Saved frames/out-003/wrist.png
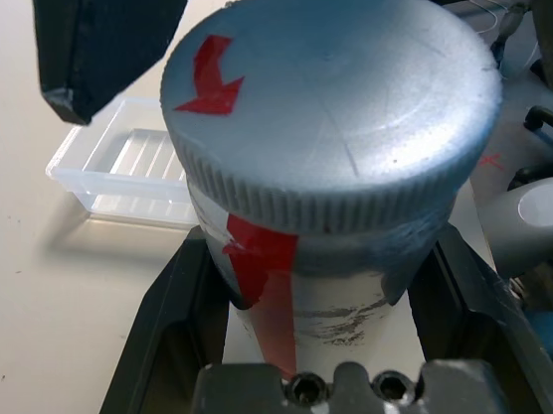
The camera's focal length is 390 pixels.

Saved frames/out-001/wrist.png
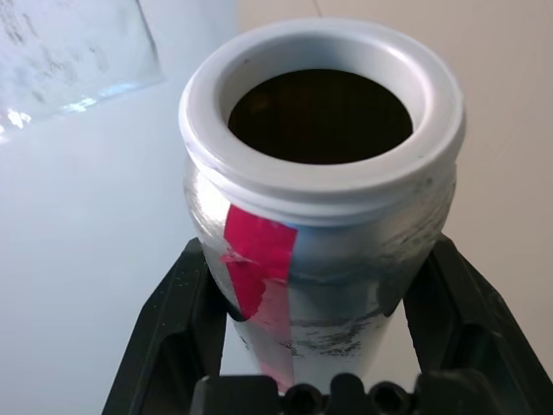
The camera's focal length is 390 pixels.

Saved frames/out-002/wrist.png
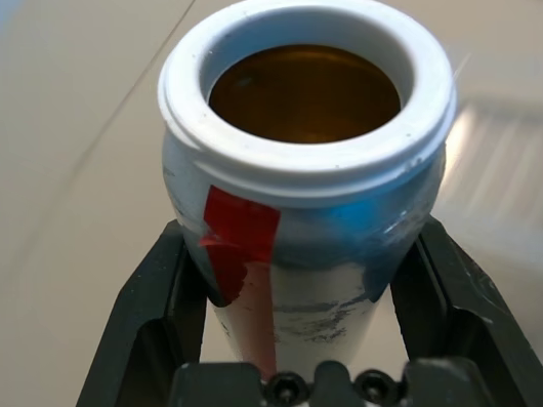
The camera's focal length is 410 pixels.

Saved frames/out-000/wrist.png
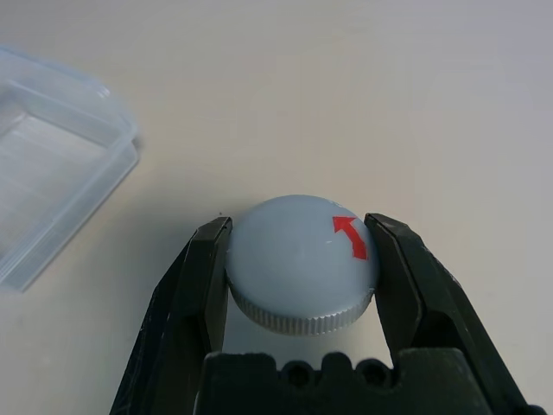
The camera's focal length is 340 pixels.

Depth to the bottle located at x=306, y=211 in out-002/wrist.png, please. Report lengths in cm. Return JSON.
{"answer_cm": 6}
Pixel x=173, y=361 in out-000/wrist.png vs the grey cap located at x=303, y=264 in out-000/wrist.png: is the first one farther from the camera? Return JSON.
{"answer": false}
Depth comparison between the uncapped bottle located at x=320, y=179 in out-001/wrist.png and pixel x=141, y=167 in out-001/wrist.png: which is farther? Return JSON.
{"answer": "pixel x=141, y=167 in out-001/wrist.png"}
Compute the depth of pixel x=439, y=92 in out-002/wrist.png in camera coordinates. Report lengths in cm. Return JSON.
{"answer_cm": 7}
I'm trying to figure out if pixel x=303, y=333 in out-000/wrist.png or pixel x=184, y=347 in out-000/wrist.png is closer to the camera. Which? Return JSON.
{"answer": "pixel x=184, y=347 in out-000/wrist.png"}
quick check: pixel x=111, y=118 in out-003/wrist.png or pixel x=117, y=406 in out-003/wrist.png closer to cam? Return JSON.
{"answer": "pixel x=117, y=406 in out-003/wrist.png"}
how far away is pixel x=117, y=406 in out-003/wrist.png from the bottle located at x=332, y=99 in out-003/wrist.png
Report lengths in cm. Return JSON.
{"answer_cm": 6}
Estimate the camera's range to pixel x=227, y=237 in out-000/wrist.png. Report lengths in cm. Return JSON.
{"answer_cm": 11}
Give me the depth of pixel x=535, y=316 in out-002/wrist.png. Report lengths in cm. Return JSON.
{"answer_cm": 18}
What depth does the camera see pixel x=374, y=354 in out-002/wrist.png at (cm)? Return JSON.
{"answer_cm": 20}
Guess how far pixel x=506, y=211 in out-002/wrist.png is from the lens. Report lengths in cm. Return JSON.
{"answer_cm": 21}
